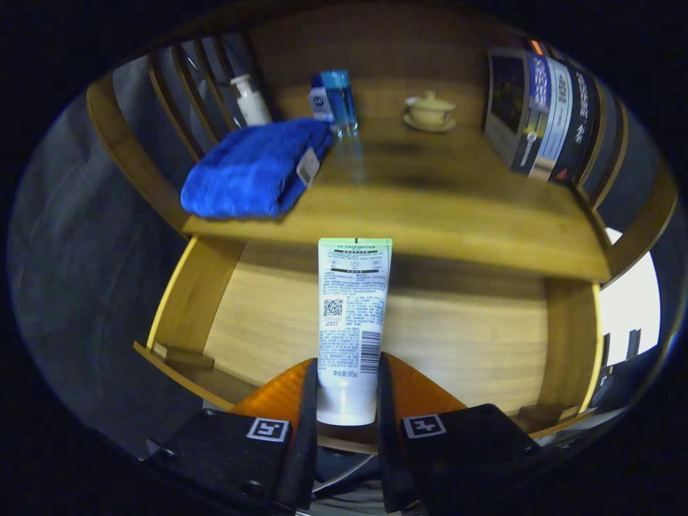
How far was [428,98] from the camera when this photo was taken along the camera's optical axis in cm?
26.3

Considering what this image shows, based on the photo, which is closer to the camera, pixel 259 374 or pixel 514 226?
pixel 514 226

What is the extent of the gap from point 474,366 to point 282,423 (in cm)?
26.3

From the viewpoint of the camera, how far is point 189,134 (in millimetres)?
236

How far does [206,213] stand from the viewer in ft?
0.797

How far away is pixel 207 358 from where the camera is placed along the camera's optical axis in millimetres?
272

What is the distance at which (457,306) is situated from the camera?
0.270 metres

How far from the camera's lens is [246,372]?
0.266 m

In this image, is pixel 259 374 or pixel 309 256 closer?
pixel 259 374

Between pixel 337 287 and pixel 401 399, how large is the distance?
74 millimetres

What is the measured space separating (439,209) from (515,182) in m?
0.139

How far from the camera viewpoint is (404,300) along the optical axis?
0.942 ft

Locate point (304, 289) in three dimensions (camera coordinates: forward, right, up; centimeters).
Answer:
(32.0, -5.4, -5.0)

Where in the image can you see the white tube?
(353, 315)

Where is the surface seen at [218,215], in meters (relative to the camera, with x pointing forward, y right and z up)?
(0.243, -0.147, 0.058)

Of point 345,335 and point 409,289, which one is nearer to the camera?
point 345,335

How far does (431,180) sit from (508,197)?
0.097 metres

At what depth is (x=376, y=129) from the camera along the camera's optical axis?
0.350m

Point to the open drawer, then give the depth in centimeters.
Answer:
(284, 315), 30.4 centimeters
